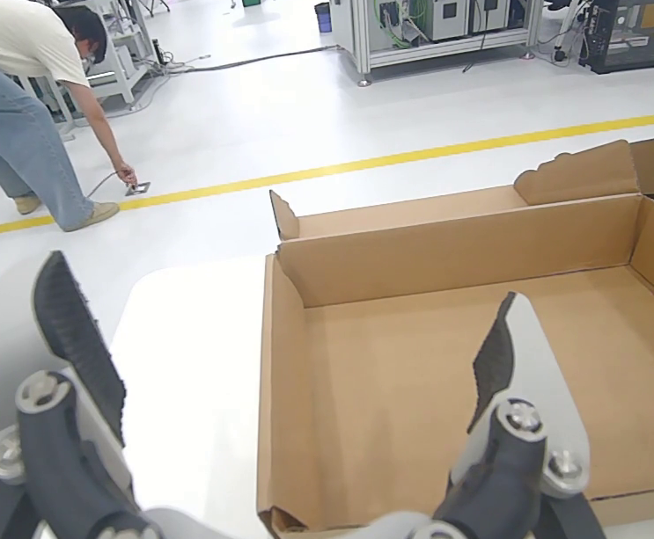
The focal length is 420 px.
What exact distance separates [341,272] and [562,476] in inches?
11.87

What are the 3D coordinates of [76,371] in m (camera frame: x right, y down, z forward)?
(-0.054, 0.022, 0.084)

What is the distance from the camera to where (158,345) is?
1.256 ft

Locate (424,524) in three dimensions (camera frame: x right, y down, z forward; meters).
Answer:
(0.015, 0.038, 0.063)

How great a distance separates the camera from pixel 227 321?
0.403 meters

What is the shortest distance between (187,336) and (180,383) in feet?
0.173

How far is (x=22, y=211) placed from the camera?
2.170 metres

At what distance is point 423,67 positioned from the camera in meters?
3.082

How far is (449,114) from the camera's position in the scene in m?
2.474

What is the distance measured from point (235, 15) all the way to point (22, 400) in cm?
614.4

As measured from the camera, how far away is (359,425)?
0.967 feet

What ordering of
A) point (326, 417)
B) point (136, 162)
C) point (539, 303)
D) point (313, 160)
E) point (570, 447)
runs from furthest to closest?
point (136, 162), point (313, 160), point (539, 303), point (326, 417), point (570, 447)

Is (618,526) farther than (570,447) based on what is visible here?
Yes

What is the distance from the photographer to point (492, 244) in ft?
1.245

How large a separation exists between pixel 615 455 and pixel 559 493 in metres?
0.236

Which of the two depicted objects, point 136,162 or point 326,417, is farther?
point 136,162

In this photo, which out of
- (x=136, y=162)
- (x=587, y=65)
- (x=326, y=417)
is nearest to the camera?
(x=326, y=417)

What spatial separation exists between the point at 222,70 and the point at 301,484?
158.75 inches

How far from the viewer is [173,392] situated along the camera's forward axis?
1.128ft

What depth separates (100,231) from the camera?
6.488ft

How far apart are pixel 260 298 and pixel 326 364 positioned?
11.8 cm

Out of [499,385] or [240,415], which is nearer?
[499,385]

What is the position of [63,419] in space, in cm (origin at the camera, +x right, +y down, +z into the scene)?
(-5.0, 2.9, 7.5)
